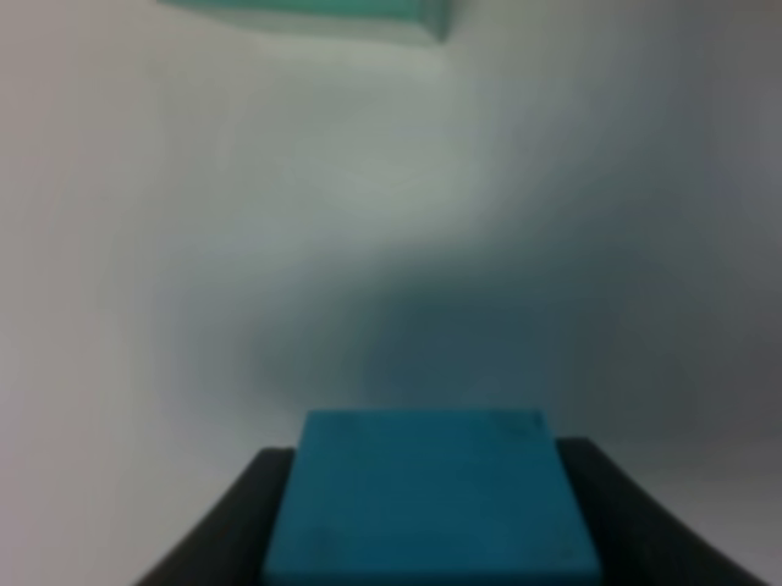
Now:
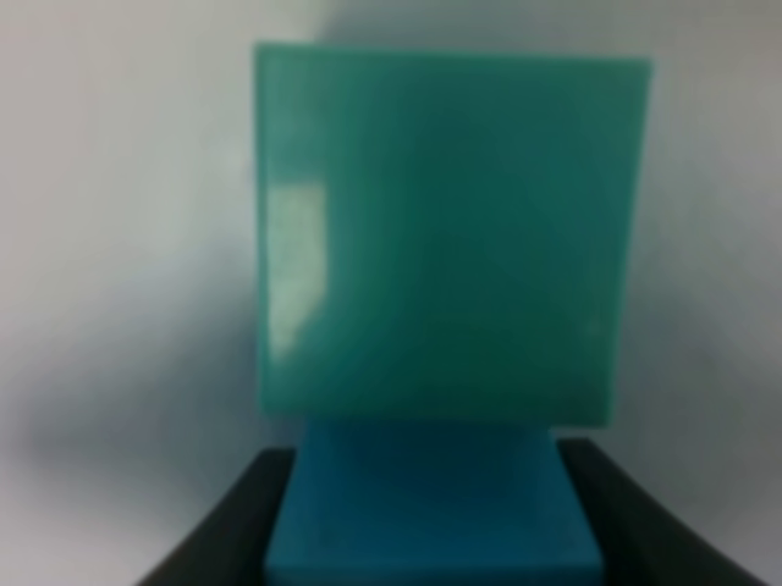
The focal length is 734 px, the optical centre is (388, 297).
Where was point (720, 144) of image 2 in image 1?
out of view
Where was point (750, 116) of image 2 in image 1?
out of view
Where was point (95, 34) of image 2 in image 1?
out of view
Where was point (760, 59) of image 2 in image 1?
out of view
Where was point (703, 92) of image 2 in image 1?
out of view
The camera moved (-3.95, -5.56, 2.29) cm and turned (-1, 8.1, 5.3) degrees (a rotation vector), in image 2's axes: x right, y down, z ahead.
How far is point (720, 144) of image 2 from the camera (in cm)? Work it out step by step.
Match in image 1: out of view, so can't triangulate
Depth by eye ≈ 11.3 cm
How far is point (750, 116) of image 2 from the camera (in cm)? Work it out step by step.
Match in image 1: out of view, so can't triangulate
Depth by eye ≈ 11.2 cm
